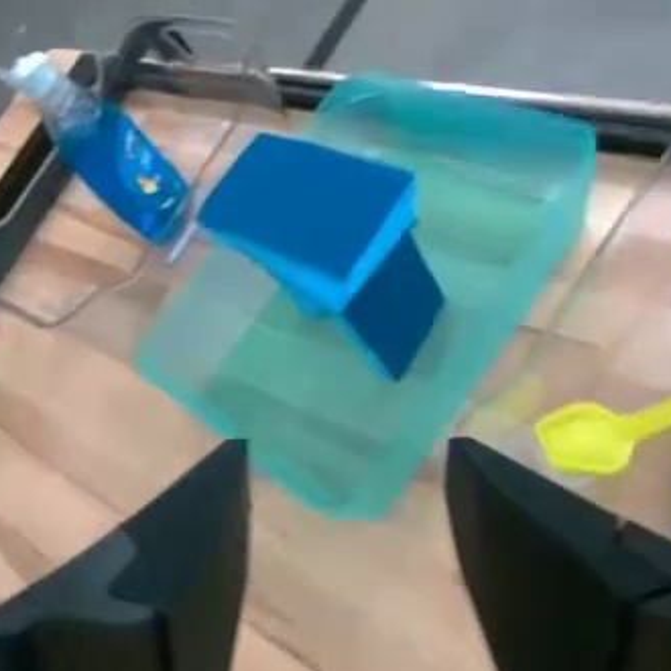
(1) With 12 o'clock as straight ahead, which is closer to the direction of the blue bottle at <110, 153> for a viewer in front of the camera looking back at it: 9 o'clock or 3 o'clock?
Solution: 3 o'clock
(2) If I poke the blue bottle at <110, 153> on its left side, will it slide toward the centre of the photo?
Solution: yes
